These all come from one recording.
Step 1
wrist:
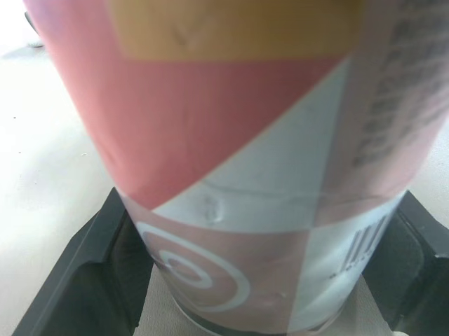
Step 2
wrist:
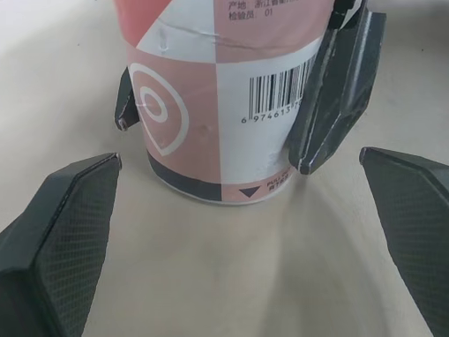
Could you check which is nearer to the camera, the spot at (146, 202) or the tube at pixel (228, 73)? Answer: The tube at pixel (228, 73), by the look of it.
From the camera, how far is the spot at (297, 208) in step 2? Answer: It's 0.117 m away.
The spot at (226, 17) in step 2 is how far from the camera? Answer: Maybe 0.071 m.
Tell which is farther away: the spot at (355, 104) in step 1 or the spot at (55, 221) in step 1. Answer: The spot at (55, 221) in step 1 sits farther back.
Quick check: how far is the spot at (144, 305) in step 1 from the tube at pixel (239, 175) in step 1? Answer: That's roughly 0.052 m.
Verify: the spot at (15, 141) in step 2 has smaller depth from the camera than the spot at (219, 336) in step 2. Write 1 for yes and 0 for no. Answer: 0
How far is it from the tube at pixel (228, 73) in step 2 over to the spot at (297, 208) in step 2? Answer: approx 0.056 m
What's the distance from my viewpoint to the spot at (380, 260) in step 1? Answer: The depth is 0.064 m.
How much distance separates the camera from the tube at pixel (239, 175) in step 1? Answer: Estimated at 0.048 m.
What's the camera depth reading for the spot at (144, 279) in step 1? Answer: Approximately 0.068 m.
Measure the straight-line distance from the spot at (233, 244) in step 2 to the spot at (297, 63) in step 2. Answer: I get 0.056 m.
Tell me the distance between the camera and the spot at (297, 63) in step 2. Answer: 0.086 m from the camera.
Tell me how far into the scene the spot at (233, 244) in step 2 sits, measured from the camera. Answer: Close to 0.108 m.
